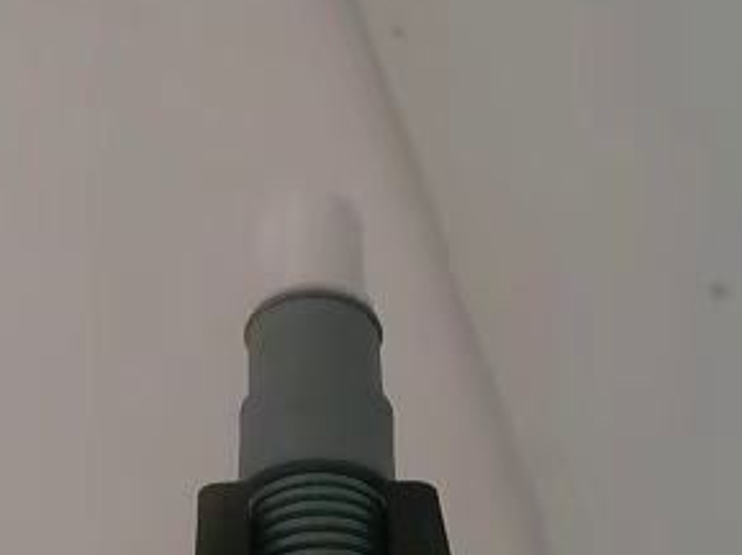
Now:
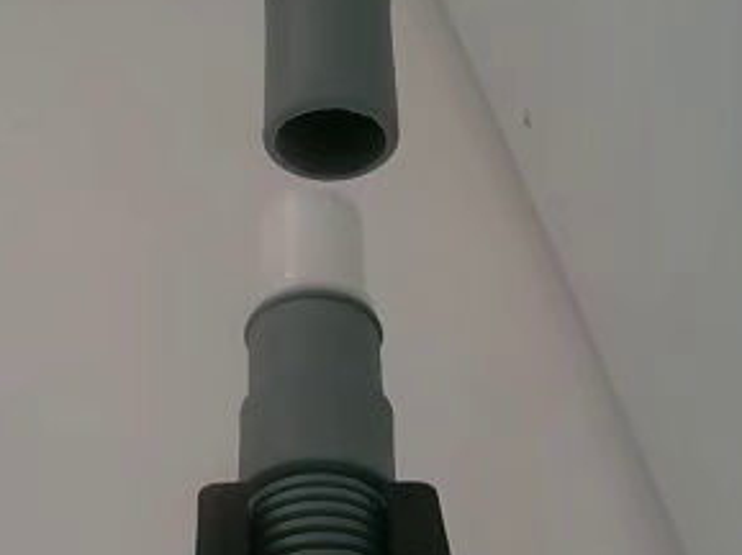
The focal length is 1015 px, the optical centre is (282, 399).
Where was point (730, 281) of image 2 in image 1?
[589, 203]
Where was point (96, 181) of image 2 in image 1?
out of view
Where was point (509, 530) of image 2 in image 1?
hidden
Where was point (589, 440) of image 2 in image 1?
[440, 368]
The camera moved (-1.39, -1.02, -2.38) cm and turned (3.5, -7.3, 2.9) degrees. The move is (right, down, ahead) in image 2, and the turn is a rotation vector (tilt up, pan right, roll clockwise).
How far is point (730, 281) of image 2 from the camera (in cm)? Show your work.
Same point in image 1: (589, 203)
Lens distortion: small
Without the rotation = (589, 203) rotated by (-3.5, 7.3, -2.9) degrees = (723, 240)
Parallax in y = 240 - 281 = -41 px
Pixels from centre = 240 - 399 = -159 px
Depth = (focal length × move down - pixels from centre × move ahead) / parallax = (1015 × (-1.02) - (-159) × (-2.38)) / (-41) = (-1035.3 - 378.42) / (-41) = -1413.72 / (-41) = 34.5 cm
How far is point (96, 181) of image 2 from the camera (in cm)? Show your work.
Same point in image 1: out of view, so can't triangulate
Estimated depth ≈ 55.3 cm
